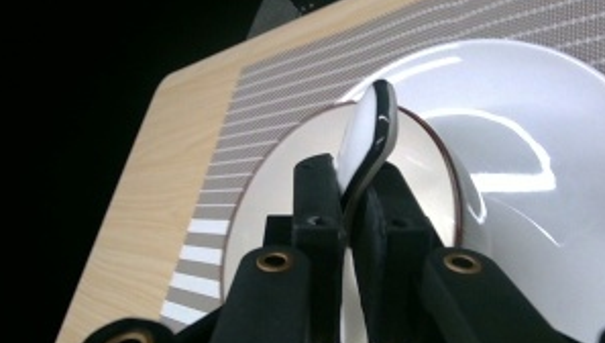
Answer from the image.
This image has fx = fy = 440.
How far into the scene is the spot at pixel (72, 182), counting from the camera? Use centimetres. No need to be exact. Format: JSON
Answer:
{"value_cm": 104}
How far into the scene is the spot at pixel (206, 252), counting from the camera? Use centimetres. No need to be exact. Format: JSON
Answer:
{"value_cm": 34}
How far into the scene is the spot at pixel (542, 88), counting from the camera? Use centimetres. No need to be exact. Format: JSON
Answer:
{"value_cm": 20}
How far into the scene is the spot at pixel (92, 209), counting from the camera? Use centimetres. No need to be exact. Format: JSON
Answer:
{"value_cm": 107}
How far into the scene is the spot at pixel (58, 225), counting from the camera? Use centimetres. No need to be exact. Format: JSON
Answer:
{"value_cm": 101}
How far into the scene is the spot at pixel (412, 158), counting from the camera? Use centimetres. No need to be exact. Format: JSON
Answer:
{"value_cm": 16}
